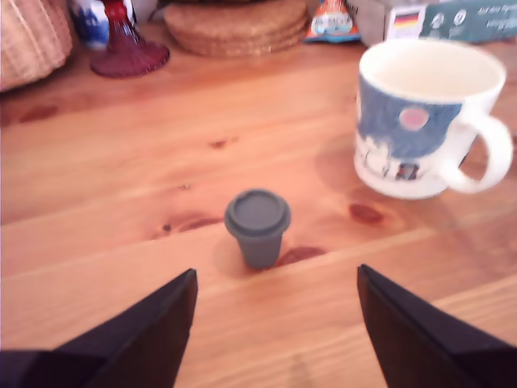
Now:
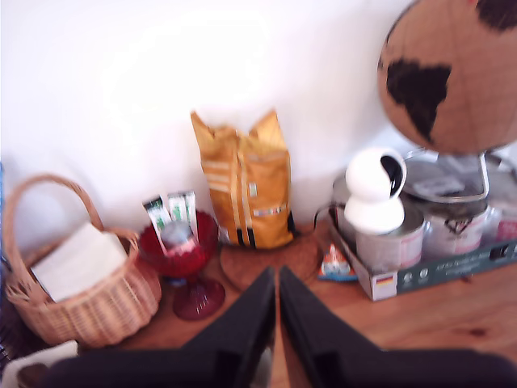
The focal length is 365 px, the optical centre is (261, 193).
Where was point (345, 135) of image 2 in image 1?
out of view
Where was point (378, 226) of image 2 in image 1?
out of view
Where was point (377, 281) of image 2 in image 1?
[396, 18]
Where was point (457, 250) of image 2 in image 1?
out of view
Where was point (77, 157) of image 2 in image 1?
out of view
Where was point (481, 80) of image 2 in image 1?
out of view
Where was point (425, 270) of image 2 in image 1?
[462, 12]
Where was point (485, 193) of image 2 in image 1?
out of view
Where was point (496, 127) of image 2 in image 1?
out of view
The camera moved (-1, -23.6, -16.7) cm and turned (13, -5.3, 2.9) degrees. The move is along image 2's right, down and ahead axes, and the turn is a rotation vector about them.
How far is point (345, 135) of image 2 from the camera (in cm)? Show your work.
In image 1: out of view, so can't triangulate
Estimated depth ≈ 70.3 cm
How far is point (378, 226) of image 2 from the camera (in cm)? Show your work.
In image 1: out of view, so can't triangulate
Estimated depth ≈ 53.0 cm
